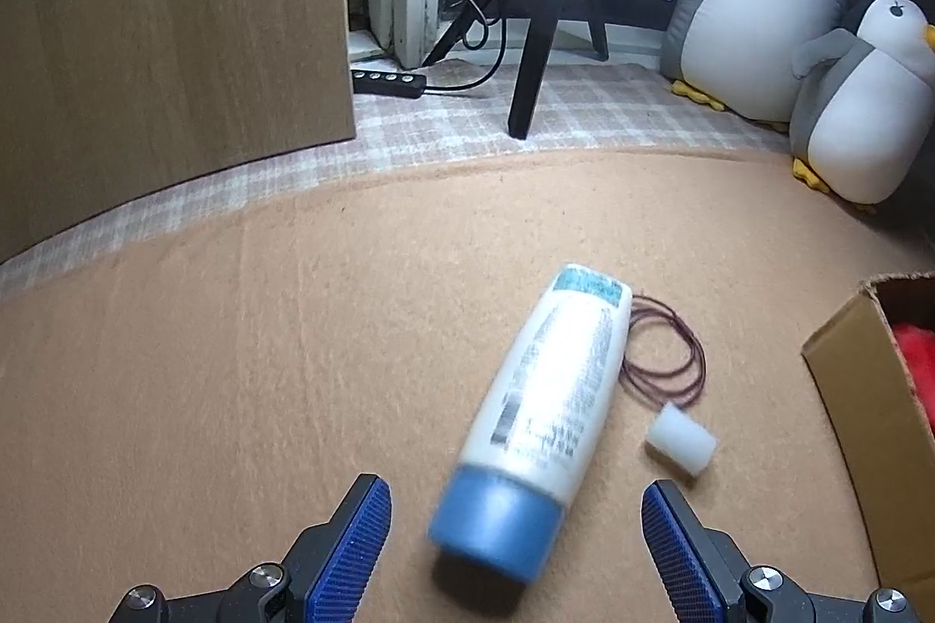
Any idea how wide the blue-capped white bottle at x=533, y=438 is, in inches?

1.8 in

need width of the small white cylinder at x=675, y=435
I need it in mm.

20 mm

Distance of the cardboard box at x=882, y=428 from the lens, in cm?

18.2 cm

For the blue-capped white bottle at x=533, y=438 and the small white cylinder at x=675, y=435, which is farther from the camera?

The small white cylinder

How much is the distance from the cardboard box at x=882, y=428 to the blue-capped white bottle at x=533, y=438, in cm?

18.0 cm

